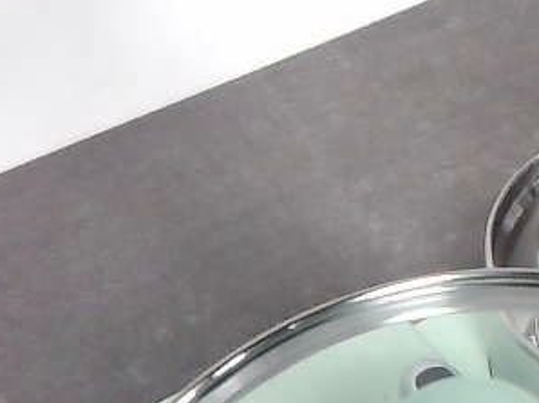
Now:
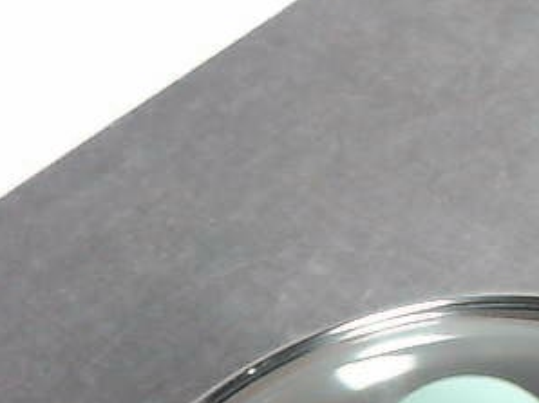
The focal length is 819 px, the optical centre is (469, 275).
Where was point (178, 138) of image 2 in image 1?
[483, 16]
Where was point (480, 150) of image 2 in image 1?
out of view
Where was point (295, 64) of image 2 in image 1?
out of view
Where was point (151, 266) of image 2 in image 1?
[456, 94]
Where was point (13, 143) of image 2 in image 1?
out of view
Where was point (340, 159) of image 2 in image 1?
out of view
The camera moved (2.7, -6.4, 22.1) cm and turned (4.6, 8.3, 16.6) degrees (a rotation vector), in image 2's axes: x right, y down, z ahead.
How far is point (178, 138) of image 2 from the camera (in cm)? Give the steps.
In image 1: (483, 16)
Lens distortion: small
With the camera's turn undone = (483, 16) rotated by (-4.6, -8.3, -16.6) degrees = (301, 107)
Disparity in x = 301 - 178 = 123 px
Pixels from centre = 301 - 469 = -168 px
Depth = (focal length * move right - pixels from centre * move ahead) / disparity = (819 * 2.7 - (-168) * 22.1) / 123 = (2211.3 - (-3712.8)) / 123 = 5924.1 / 123 = 48.2 cm
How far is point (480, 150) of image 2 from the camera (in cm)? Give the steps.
In image 1: out of view, so can't triangulate
Depth by eye ≈ 45.1 cm
